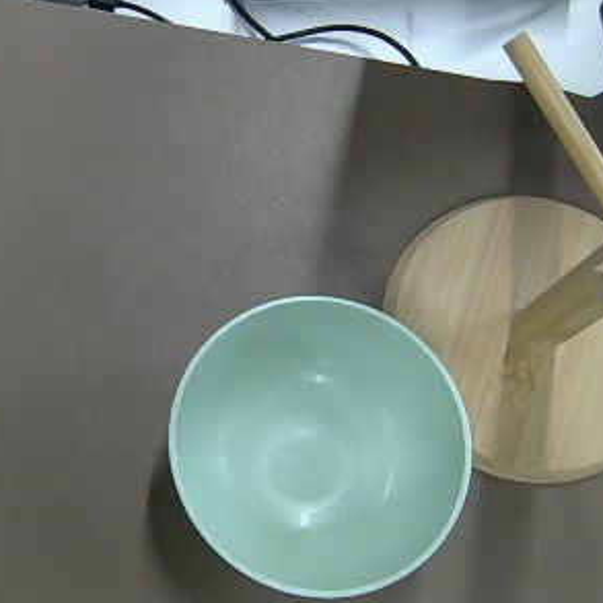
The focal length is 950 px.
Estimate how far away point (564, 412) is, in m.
0.47
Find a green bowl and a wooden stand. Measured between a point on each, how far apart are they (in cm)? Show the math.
Green bowl: at (317, 422), depth ≈ 47.0 cm
Wooden stand: at (542, 303), depth ≈ 44.2 cm
Offset in the image plane ≈ 11.6 cm
Depth offset = 47.0 − 44.2 = 2.8 cm
Straight-line distance = √(offset in the image plane² + depth offset²) = √(11.6² + 2.8²) = 11.9 cm
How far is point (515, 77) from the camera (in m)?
0.65
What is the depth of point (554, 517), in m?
0.47
